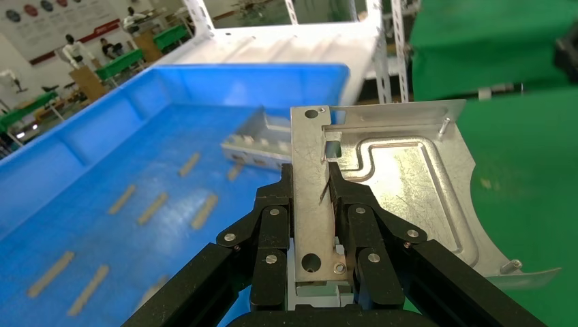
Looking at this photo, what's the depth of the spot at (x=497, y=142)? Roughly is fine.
0.73m
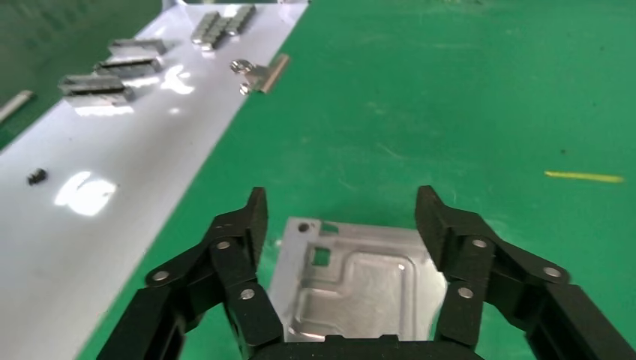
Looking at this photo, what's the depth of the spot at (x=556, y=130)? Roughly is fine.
0.29m
